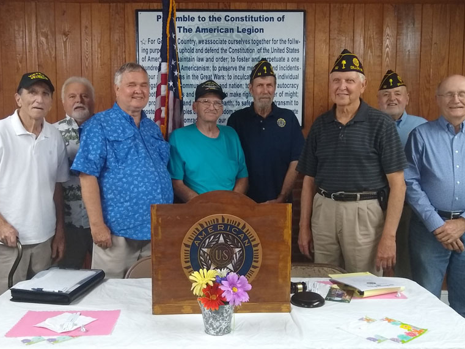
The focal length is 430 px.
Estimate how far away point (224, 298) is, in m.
1.175
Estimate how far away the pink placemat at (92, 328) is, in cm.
125.0
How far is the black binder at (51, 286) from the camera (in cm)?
142.4
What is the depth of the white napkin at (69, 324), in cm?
124.8
